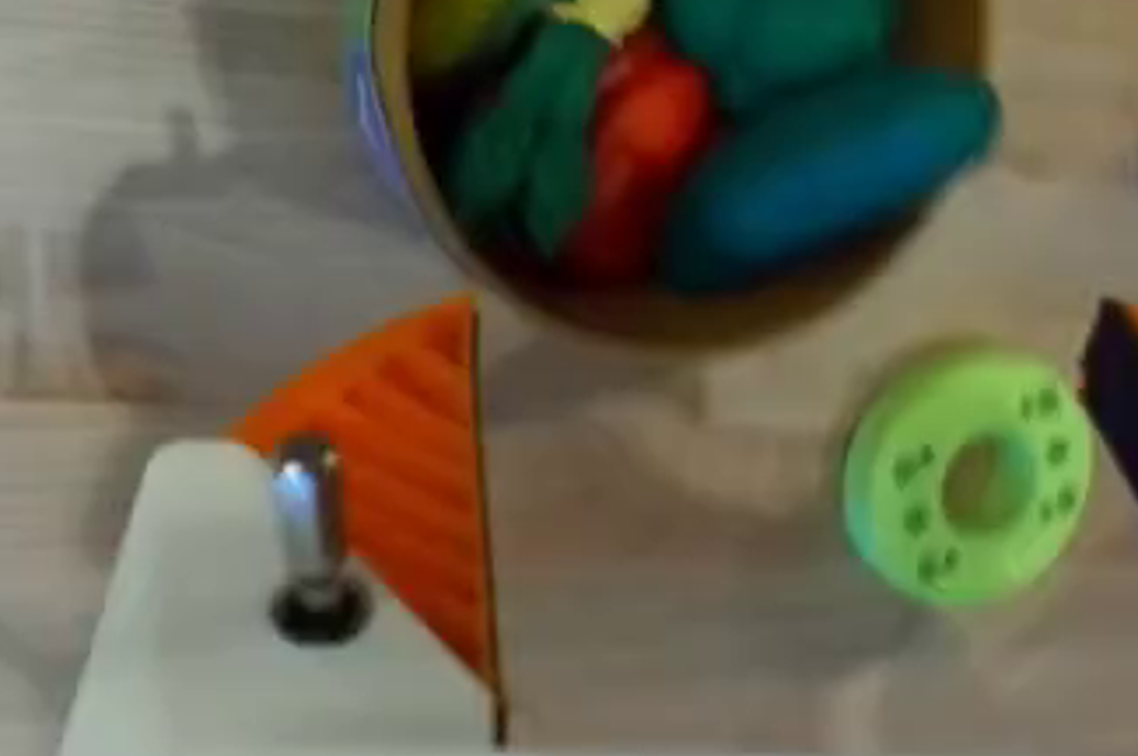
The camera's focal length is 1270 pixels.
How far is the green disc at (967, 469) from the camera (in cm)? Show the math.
Real size ≈ 8.5 cm
Endpoints: (953, 602), (981, 348)
Size in the image = √((981 − 953)² + (602 − 348)²) = 256 px
Distance = focal length × real size ÷ size in the image = 1270 × 8.5 ÷ 256 = 42.2 cm
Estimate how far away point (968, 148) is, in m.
0.280
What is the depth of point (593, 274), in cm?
30.9
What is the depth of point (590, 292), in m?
0.306
